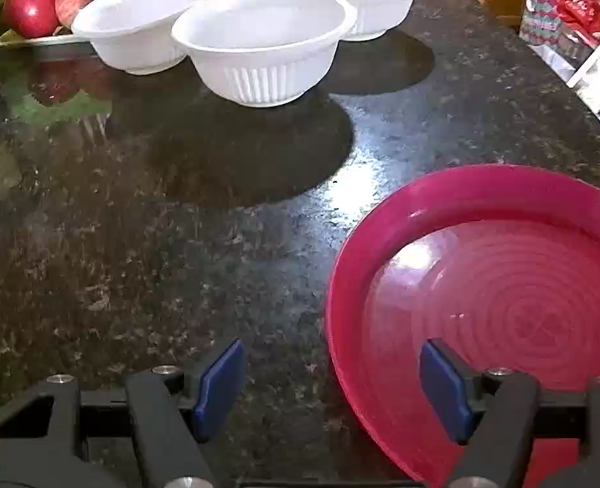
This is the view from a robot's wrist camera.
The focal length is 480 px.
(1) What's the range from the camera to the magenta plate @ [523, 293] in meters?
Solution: 0.208 meters
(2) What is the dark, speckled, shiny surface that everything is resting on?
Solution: A countertop
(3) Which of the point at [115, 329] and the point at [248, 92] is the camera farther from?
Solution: the point at [248, 92]
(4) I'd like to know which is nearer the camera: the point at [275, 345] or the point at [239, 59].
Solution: the point at [275, 345]
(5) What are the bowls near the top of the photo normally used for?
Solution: They are normally used for holding or serving food.
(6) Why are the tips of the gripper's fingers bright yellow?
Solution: The gripper's fingertips are not yellow; they are blue.
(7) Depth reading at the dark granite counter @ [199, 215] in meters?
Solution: 0.261 meters
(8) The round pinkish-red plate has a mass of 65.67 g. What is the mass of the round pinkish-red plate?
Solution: 65.67 g
